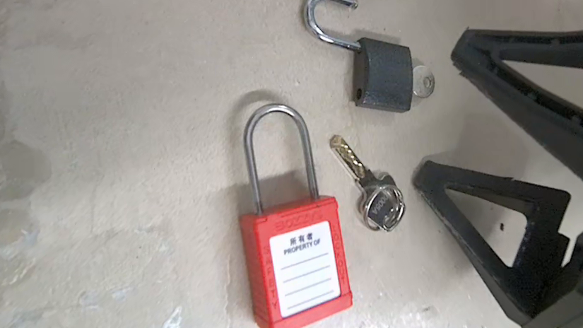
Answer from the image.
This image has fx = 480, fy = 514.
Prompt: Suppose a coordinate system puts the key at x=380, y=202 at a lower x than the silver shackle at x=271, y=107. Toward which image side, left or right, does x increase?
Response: left

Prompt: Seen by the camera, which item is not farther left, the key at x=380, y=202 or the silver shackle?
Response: the key

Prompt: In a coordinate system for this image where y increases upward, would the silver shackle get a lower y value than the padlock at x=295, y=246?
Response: no

